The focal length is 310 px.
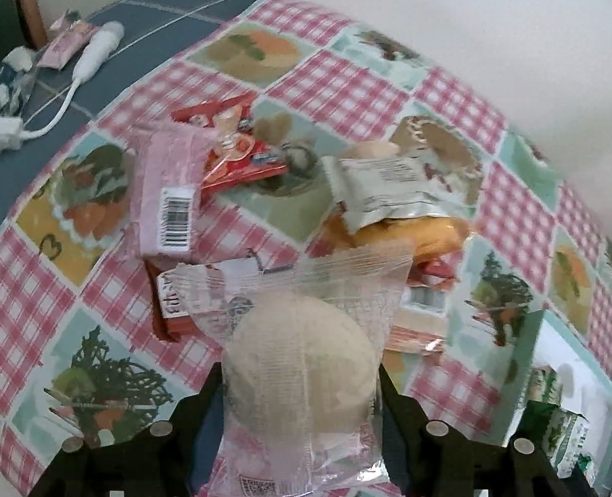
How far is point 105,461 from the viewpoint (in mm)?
53

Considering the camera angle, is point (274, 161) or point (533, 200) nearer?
point (274, 161)

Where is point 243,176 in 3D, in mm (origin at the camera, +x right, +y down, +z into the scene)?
(-46, -55, 226)

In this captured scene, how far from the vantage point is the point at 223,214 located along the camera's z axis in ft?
0.754

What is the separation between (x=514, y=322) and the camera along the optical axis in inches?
9.87

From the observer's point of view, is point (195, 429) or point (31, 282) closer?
point (195, 429)

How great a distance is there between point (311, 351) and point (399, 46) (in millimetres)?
429

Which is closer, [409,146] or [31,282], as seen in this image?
[31,282]

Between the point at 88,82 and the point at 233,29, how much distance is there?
0.193 meters

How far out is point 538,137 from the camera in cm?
35.6

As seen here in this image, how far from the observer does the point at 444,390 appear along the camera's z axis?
0.695 ft

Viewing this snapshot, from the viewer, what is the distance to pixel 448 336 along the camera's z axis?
0.230m

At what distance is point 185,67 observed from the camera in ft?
0.948

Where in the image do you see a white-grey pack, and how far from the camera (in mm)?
(387, 187), 198 mm

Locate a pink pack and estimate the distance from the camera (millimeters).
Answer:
[164,197], 179 millimeters

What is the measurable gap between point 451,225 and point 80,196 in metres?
0.301

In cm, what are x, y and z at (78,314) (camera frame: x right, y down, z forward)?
(-16.7, 4.3, 17.8)

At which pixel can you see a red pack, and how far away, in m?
[237, 147], 0.218 m

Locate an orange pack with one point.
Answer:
(408, 237)

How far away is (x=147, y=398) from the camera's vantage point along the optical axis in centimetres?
16.9

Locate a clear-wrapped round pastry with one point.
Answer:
(302, 368)

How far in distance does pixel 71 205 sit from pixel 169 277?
0.431 feet
